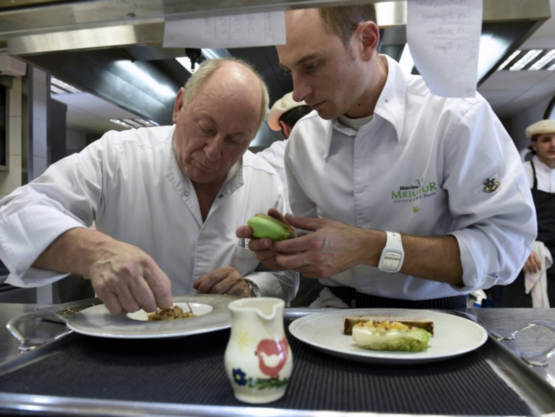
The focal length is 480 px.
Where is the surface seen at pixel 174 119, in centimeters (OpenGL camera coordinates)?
(-37, 32, -173)

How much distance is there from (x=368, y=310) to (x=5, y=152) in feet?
12.6

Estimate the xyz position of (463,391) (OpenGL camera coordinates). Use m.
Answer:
(0.28, -0.27, -0.71)

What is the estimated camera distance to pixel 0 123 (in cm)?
398

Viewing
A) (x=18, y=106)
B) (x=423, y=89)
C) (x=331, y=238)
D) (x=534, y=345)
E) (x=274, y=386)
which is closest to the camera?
(x=274, y=386)

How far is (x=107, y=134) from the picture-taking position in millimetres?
1803

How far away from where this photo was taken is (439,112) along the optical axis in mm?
1386

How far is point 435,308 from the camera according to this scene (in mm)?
1397

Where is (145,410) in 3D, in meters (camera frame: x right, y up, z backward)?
(-0.17, -0.26, -0.62)

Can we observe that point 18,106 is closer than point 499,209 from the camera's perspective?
No

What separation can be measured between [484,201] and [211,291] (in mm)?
812

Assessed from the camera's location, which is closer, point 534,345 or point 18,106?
point 534,345

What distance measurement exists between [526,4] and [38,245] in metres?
1.18

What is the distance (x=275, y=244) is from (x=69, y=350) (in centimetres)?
53

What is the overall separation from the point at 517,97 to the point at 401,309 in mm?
7819

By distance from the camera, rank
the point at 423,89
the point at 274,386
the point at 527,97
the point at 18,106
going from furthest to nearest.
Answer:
the point at 527,97
the point at 18,106
the point at 423,89
the point at 274,386

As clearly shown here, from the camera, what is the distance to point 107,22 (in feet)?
3.32

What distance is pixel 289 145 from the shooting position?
5.40 ft

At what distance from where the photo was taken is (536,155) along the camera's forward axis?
4.48 m

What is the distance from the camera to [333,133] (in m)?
1.53

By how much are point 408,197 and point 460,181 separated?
6.1 inches

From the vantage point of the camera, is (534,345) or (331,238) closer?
(534,345)

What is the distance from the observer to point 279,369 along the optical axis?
2.18 feet
